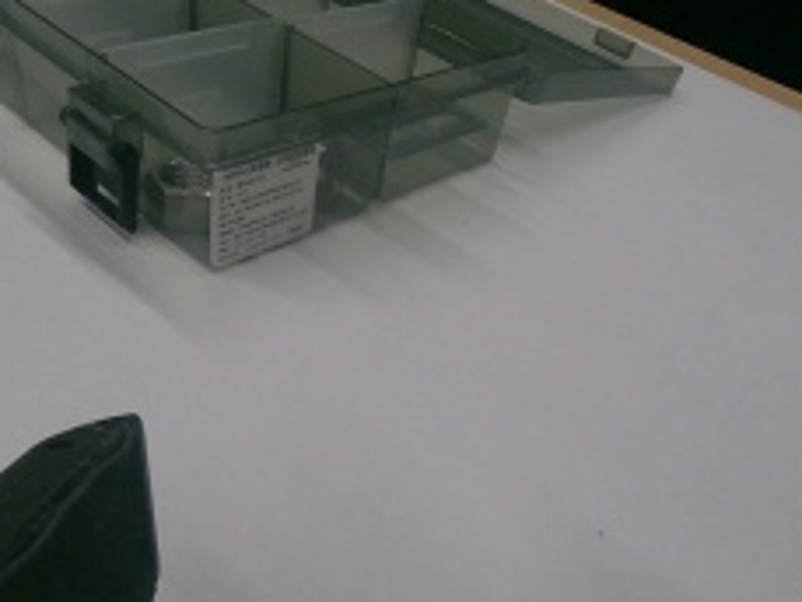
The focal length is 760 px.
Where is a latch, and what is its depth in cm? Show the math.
Location: (103, 131)
Endpoints: (101, 92), (101, 211)
Span in pixels = 211 - 92 = 119 px
Real span ≈ 3.1 cm
Depth = focal length × real span / span in pixels = 760 × 3.1 / 119 = 19.8 cm
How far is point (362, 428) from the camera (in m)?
0.174
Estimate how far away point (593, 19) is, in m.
0.430
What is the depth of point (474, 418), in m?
0.184
